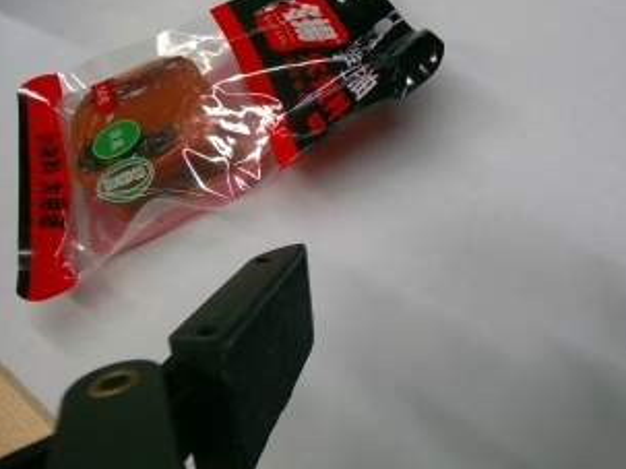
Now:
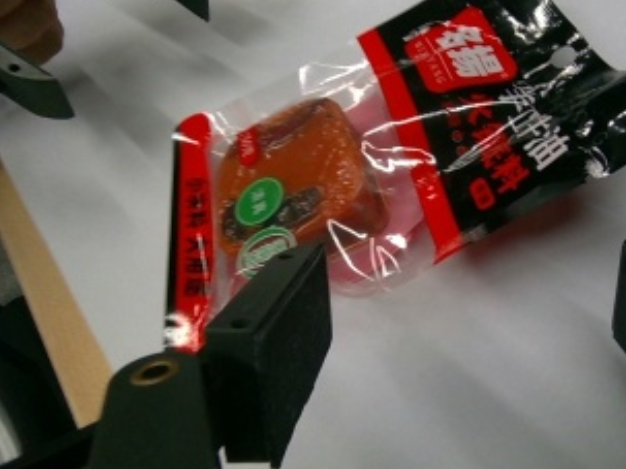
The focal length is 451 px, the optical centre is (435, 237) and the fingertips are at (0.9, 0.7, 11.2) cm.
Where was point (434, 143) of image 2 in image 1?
[279, 90]
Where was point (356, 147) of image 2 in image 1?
[208, 94]
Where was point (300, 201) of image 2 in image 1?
[157, 137]
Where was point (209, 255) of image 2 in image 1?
[66, 194]
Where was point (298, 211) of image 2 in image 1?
[155, 145]
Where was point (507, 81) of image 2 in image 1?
[340, 45]
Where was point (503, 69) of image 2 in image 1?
[337, 36]
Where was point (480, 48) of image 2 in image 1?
[319, 20]
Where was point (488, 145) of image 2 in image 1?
[323, 91]
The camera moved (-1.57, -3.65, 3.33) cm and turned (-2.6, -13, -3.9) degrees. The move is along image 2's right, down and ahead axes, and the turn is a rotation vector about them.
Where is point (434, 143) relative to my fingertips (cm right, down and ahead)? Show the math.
Same point in image 1: (279, 90)
Lens distortion: small
With the camera's turn undone = (279, 90) rotated by (2.6, 13, 3.9) degrees = (396, 68)
Disparity in y = 68 - 143 = -75 px
Pixels from centre = 68 - 237 = -169 px
Depth = (focal length * move down - pixels from centre * move ahead) / disparity = (451 * (-3.65) - (-169) * 3.33) / (-75) = (-1646.15 - (-562.77)) / (-75) = -1083.38 / (-75) = 14.4 cm
Right of the camera = (x - centre x) * depth / focal length = (434 - 435) * 14.4 / 451 = 0.0 cm
Down from the camera = (y - centre y) * depth / focal length = (143 - 237) * 14.4 / 451 = -3.0 cm
From the fingertips = (right, down, depth) - fingertips = (0.0, -3.0, 14.4) - (0.9, 0.7, 11.2) = (-0.9, -3.7, 3.2) cm
Is that point where the fingertips would close? no
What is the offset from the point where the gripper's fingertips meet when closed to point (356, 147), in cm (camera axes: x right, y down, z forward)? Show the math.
Same point in image 1: (208, 94)
Lens distortion: small
With the camera's turn undone = (208, 94) rotated by (2.6, 13, 3.9) degrees = (332, 73)
Disparity in y = 73 - 147 = -74 px
Pixels from centre = 73 - 237 = -164 px
Depth = (focal length * move down - pixels from centre * move ahead) / disparity = (451 * (-3.65) - (-164) * 3.33) / (-74) = (-1646.15 - (-546.12)) / (-74) = -1100.03 / (-74) = 14.9 cm
Right of the camera = (x - centre x) * depth / focal length = (356 - 435) * 14.9 / 451 = -2.6 cm
Down from the camera = (y - centre y) * depth / focal length = (147 - 237) * 14.9 / 451 = -3.0 cm
From the fingertips = (right, down, depth) - fingertips = (-2.6, -3.0, 14.9) - (0.9, 0.7, 11.2) = (-3.5, -3.7, 3.7) cm
Is that point where the fingertips would close? no
